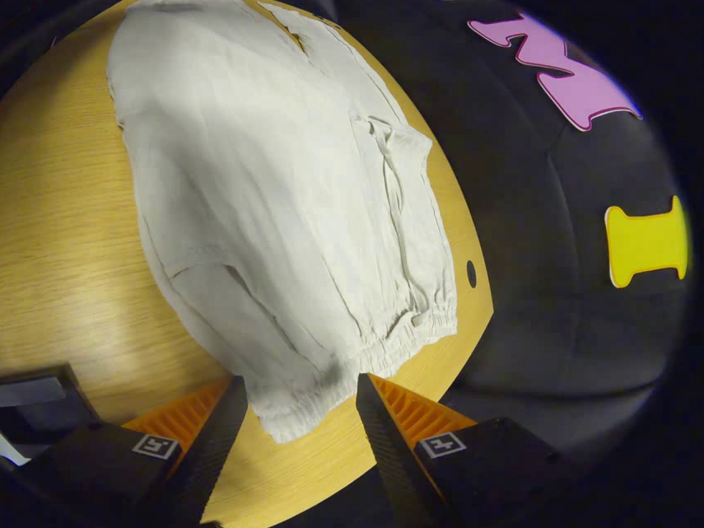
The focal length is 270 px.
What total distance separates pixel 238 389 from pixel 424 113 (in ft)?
2.275

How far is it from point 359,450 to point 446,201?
417 mm

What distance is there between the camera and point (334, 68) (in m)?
0.287

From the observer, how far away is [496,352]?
510mm

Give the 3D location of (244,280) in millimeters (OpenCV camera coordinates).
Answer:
(-56, 10, 130)

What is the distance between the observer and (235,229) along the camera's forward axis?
0.426ft

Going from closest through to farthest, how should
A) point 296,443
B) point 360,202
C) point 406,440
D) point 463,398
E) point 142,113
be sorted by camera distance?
1. point 406,440
2. point 142,113
3. point 296,443
4. point 360,202
5. point 463,398

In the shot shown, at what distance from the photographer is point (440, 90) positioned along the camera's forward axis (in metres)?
0.470

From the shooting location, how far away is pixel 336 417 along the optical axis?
0.531 ft

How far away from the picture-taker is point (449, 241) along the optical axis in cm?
37.9

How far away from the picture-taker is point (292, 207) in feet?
0.523

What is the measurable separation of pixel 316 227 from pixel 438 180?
33.8cm

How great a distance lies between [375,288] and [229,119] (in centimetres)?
17.5

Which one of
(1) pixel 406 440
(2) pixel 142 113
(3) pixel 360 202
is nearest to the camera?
(1) pixel 406 440

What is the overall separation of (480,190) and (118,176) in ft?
1.933

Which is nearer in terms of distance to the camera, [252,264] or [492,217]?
[252,264]

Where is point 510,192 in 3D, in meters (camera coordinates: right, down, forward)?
(0.331, -0.160, 0.450)

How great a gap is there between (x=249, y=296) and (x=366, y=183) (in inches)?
6.51

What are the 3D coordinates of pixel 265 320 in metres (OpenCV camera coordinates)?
(-0.046, 0.035, 0.133)

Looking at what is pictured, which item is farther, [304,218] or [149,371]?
[304,218]

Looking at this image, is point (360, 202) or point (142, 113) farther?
point (360, 202)

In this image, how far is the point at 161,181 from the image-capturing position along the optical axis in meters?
0.105

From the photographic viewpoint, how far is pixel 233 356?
0.120 m
